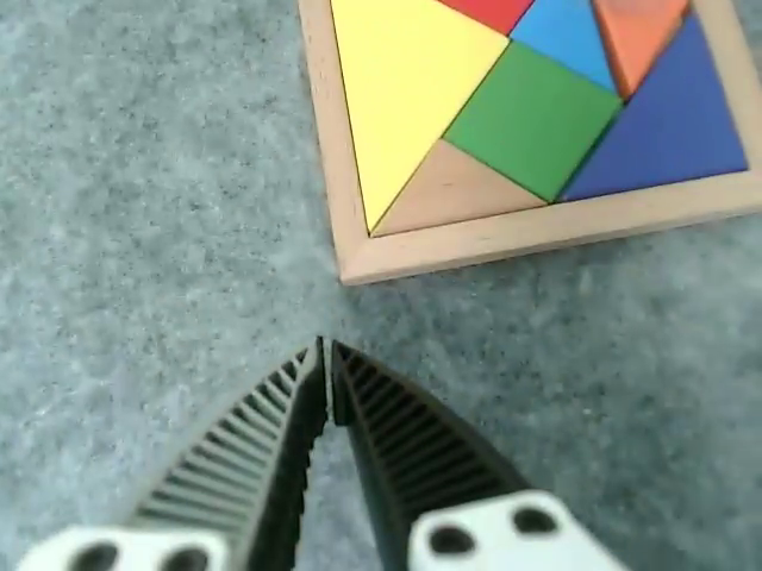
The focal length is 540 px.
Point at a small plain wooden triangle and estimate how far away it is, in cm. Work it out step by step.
Pixel: (454, 189)
Opposite edges: (444, 141), (459, 221)
Size in pixels = √((459 − 444)² + (221 − 141)²) = 81 px
Real size ≈ 2.4 cm
Distance from the camera = focal length × real size ÷ size in pixels = 540 × 2.4 ÷ 81 = 16.0 cm
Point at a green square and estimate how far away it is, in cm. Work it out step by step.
Pixel: (532, 119)
Opposite edges: (482, 83), (585, 156)
Size in pixels = √((585 − 482)² + (156 − 83)²) = 126 px
Real size ≈ 3.5 cm
Distance from the camera = focal length × real size ÷ size in pixels = 540 × 3.5 ÷ 126 = 15.0 cm
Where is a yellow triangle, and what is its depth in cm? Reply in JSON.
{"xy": [417, 58], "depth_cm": 15.6}
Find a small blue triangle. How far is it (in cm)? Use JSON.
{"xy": [560, 29], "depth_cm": 15.4}
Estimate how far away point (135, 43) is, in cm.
18.1
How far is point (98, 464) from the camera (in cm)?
15.4
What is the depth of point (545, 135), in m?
0.148
